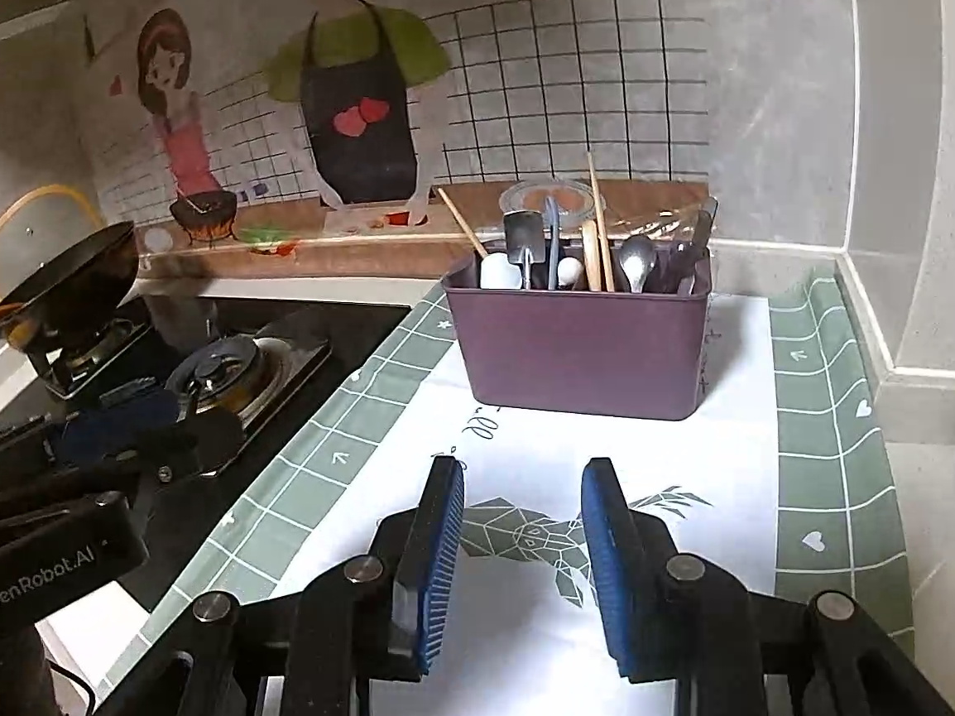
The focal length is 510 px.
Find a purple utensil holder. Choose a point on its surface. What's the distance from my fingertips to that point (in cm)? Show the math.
Where the fingertips would meet: at (525, 482), depth: about 12.9 cm
Purple utensil holder: at (588, 353), depth: about 35.6 cm
Forward = object depth - fingertip depth = 35.6 - 12.9 = 22.7 cm
Right of the fingertips: about 4.6 cm
Down from the fingertips: about -2.9 cm
Total distance = sqrt(forward^2 + right^2 + down^2) = sqrt(22.7^2 + 4.6^2 + (-2.9)^2) = 23.3 cm
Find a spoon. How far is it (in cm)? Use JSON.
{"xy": [635, 252], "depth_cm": 38.3}
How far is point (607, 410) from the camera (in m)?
0.382
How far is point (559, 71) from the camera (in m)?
0.445
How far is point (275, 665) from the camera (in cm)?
6.3
